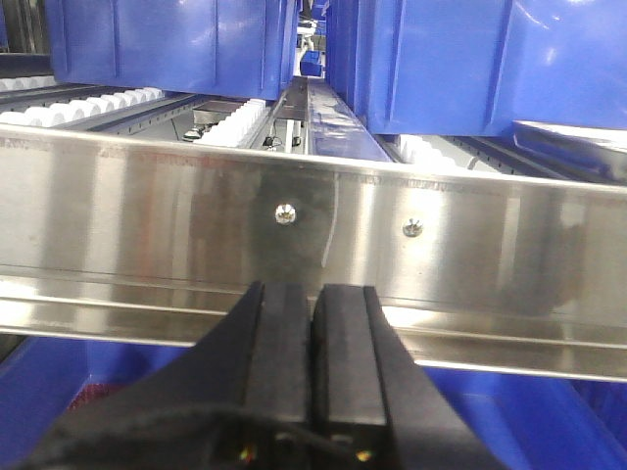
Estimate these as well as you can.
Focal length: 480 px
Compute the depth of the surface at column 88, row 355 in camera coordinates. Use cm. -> Its depth is about 85.9cm.
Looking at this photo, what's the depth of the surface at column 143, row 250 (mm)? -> Around 218mm.
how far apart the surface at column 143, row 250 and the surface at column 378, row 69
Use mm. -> About 296mm.
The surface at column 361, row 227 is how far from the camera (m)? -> Estimated at 0.213m.
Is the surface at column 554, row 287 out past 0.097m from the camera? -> yep
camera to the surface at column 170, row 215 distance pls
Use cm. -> 21.3cm, roughly.
